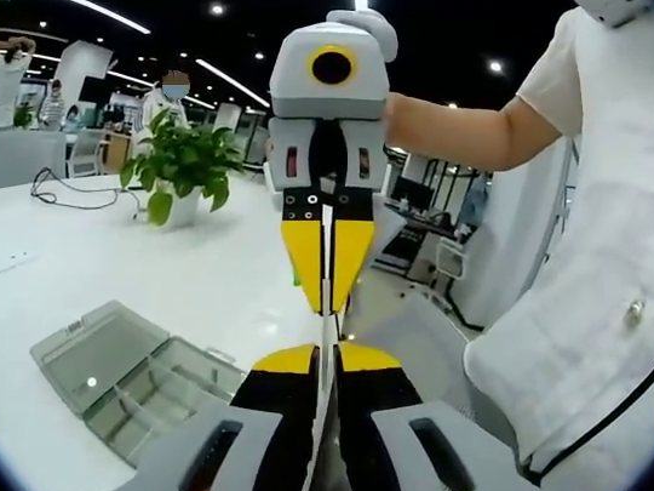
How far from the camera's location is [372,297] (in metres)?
2.337

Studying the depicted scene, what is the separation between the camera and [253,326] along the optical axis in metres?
0.383

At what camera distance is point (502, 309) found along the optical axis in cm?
162.8

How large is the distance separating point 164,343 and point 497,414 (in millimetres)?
325

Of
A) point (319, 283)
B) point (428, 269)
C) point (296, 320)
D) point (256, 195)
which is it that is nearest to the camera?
point (319, 283)

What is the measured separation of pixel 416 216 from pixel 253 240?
2.620 meters

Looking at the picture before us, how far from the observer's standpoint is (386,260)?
3131mm

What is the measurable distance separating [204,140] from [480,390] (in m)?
0.715

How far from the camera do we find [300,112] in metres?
0.155

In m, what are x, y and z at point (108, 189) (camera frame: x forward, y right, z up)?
(0.682, -0.824, 0.196)

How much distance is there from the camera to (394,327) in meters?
0.324

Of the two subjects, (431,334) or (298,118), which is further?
(431,334)

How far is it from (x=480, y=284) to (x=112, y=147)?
18.102 ft

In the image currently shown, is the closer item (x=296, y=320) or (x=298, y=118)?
(x=298, y=118)

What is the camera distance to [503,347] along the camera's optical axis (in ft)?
0.494

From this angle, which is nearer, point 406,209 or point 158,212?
point 158,212

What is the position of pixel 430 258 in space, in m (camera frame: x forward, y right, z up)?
(2.843, 1.220, -0.166)

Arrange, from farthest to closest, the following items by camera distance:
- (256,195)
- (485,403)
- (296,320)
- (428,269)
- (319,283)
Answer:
(428,269)
(256,195)
(296,320)
(485,403)
(319,283)

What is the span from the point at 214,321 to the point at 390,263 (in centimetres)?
293.1

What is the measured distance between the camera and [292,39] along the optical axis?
107 mm

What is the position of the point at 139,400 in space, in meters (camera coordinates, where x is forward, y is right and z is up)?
(0.177, -0.195, -0.167)

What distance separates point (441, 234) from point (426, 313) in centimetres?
271.5

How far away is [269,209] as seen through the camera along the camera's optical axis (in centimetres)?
117.8
